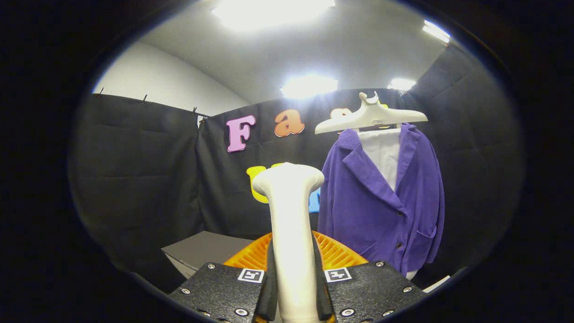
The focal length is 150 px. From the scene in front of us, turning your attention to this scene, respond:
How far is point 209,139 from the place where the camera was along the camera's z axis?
45.45 inches

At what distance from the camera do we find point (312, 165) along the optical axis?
102.0 centimetres

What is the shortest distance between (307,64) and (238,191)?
2496mm

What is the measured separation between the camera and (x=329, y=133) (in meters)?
0.456

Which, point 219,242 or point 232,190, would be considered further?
point 232,190

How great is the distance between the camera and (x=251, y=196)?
41.62 inches

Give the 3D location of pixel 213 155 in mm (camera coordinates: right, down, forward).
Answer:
(-596, -64, 1133)

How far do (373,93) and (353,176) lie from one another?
3.663ft

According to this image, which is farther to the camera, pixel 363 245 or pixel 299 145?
pixel 299 145

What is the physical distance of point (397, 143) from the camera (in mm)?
340

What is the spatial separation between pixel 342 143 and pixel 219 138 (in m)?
1.053

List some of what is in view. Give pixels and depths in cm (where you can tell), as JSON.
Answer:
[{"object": "purple jacket", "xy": [387, 202], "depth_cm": 29.9}, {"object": "upright garment steamer", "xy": [290, 225]}]

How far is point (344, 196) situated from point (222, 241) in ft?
1.795

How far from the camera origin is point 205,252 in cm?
42.2

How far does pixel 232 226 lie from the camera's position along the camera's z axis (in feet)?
3.352

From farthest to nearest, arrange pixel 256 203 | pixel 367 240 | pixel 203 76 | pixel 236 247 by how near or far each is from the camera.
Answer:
pixel 203 76
pixel 256 203
pixel 236 247
pixel 367 240

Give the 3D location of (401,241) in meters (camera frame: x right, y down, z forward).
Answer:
(0.308, 0.245, 0.262)

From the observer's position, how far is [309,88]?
2.751 meters
